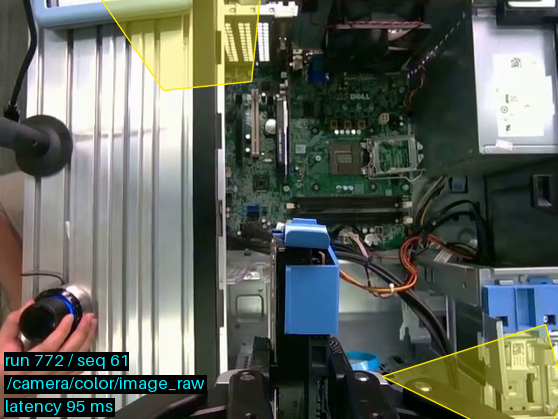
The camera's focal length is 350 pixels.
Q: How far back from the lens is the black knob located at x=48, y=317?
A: 0.403 m
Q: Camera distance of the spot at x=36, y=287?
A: 0.453 m
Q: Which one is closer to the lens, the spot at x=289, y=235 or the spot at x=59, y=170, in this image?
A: the spot at x=289, y=235
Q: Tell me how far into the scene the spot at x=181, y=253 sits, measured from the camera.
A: 0.457 m
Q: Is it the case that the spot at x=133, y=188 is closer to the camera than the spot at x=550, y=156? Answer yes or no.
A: no
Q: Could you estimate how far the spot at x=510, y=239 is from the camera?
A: 0.415 m
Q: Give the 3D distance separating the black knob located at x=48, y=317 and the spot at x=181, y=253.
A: 0.169 m
